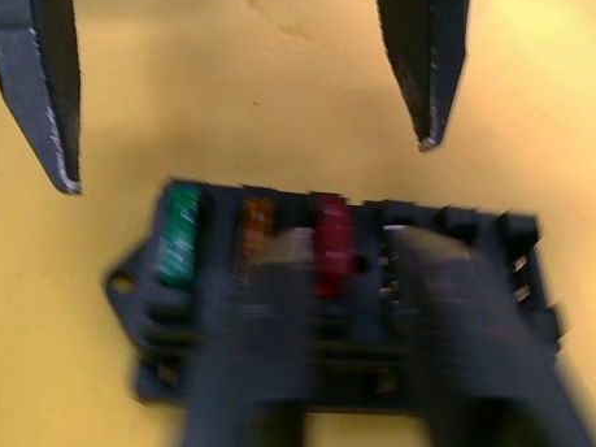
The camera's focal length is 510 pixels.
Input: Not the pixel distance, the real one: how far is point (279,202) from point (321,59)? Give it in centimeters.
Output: roughly 7.6 centimetres
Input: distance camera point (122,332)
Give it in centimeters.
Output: roughly 12.4 centimetres
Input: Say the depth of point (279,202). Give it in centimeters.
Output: roughly 12.3 centimetres
